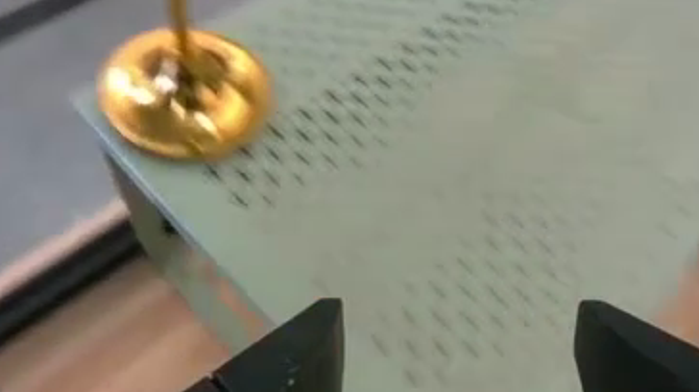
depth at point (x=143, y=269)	39.6 centimetres
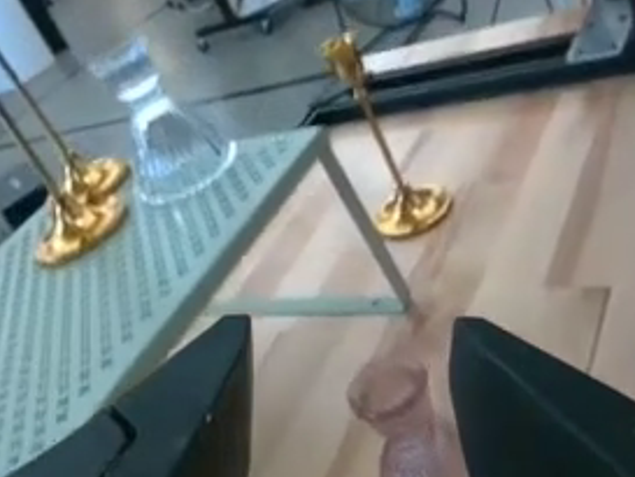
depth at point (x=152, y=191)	46.9 centimetres
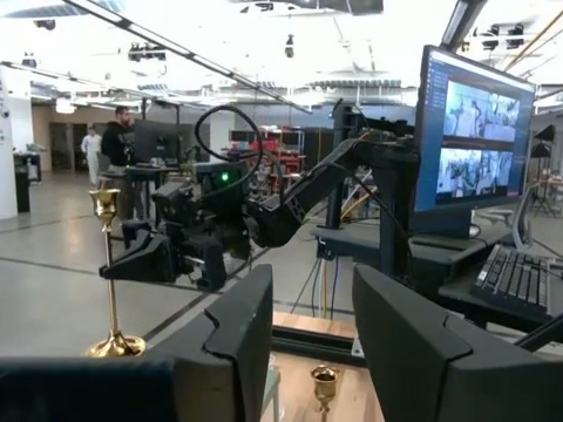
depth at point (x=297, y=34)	529.6 centimetres
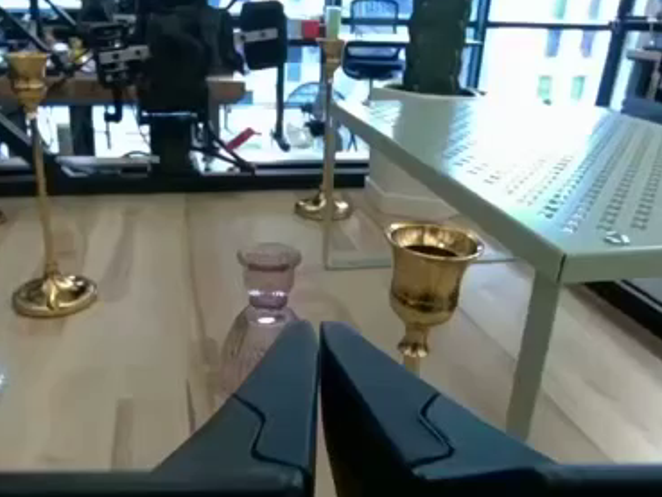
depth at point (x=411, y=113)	46.2 centimetres
